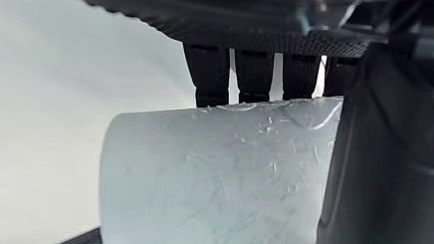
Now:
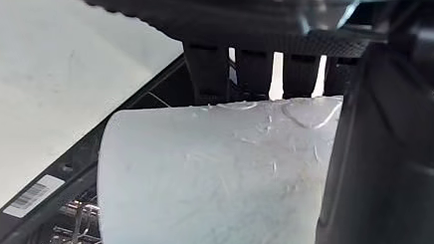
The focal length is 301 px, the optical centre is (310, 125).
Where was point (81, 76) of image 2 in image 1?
hidden
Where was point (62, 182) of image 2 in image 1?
hidden
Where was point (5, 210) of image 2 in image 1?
hidden
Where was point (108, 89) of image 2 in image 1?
hidden
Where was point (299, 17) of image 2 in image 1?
on the gripper
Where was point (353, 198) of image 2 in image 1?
on the gripper
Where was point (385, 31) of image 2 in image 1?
on the gripper
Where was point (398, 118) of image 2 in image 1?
on the gripper
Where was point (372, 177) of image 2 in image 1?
on the gripper
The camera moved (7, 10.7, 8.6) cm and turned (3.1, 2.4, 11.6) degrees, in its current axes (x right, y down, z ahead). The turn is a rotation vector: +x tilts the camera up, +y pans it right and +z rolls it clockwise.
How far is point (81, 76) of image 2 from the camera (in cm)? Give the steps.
In image 1: hidden, so can't triangulate
Depth by eye ≈ 21.1 cm
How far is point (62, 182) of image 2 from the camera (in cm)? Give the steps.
In image 1: hidden, so can't triangulate
Depth by eye ≈ 26.8 cm
